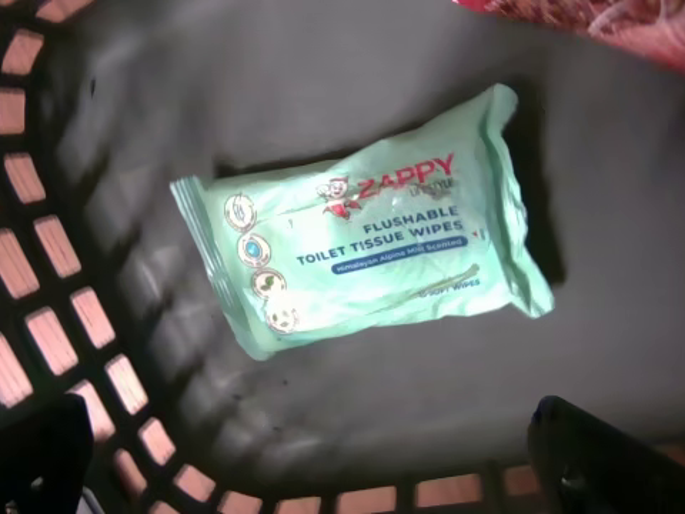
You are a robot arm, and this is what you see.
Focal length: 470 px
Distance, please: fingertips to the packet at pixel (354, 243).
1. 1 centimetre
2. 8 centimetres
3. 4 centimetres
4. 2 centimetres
2
